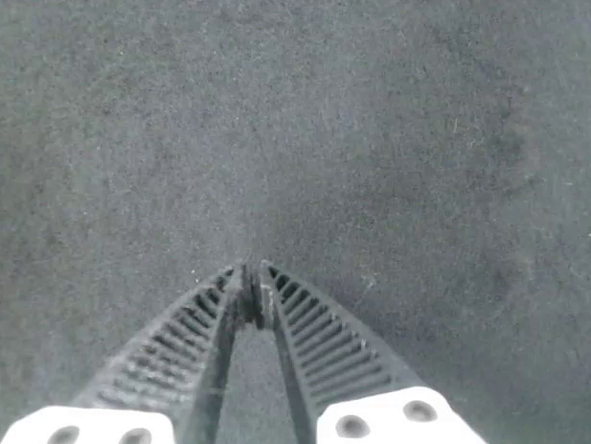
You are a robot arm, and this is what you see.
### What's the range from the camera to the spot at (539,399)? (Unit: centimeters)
Roughly 15.5 cm from the viewpoint.

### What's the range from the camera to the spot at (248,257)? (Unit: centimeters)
Roughly 15.1 cm from the viewpoint.

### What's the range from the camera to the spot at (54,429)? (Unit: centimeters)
Roughly 7.1 cm from the viewpoint.

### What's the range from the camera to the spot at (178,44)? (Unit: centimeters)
Roughly 15.6 cm from the viewpoint.

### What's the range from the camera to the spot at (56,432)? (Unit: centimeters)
Roughly 7.1 cm from the viewpoint.

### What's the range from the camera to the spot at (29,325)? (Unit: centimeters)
Roughly 14.3 cm from the viewpoint.

